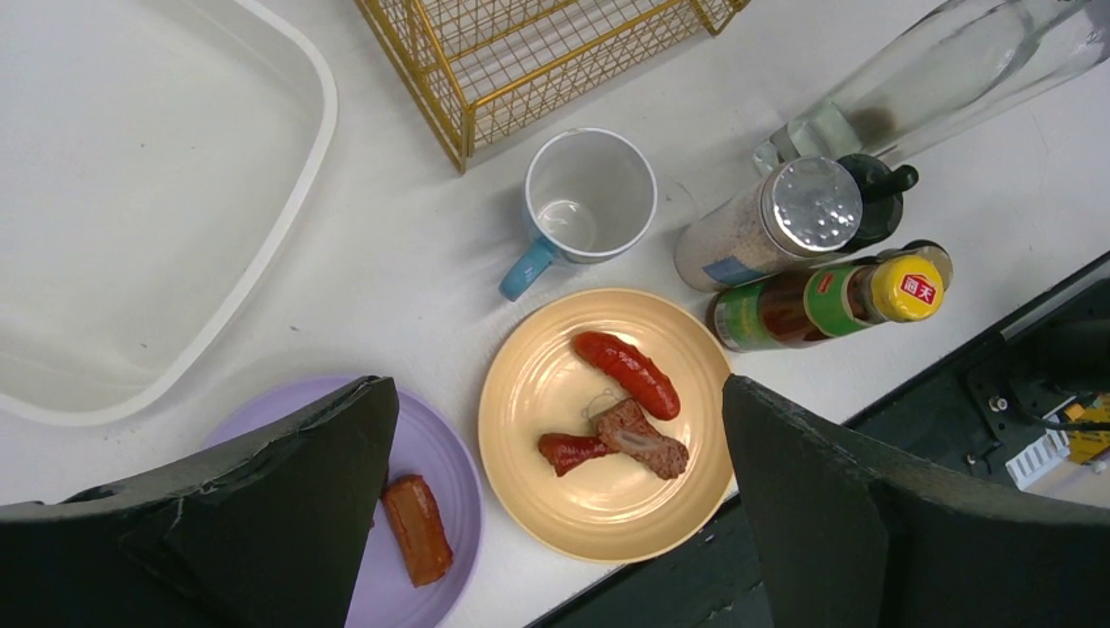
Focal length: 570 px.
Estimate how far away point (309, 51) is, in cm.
34.7
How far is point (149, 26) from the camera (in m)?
0.408
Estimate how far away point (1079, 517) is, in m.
0.060
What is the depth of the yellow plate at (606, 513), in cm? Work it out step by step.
True span ≈ 19.7 cm
Edge pixels: (605, 289), (605, 561)
Apparent span = 561 - 289 = 272 px
Distance = focal length * true span / apparent span = 570 * 19.7 / 272 = 41.3 cm
